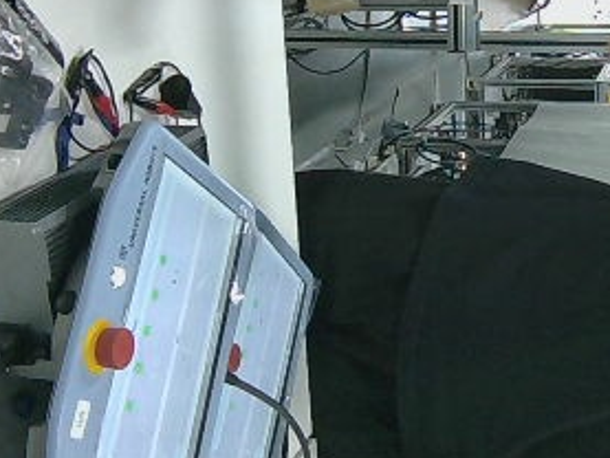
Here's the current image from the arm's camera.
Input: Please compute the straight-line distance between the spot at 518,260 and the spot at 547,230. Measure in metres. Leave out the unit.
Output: 0.051
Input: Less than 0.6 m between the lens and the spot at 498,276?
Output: no
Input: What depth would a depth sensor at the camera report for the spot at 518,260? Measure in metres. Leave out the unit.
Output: 1.146
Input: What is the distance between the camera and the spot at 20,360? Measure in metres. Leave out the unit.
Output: 0.751
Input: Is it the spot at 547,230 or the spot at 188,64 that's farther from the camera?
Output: spot at 547,230
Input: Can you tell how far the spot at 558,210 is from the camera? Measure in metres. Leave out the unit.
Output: 1.170
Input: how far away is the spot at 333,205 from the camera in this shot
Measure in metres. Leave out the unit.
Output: 1.269
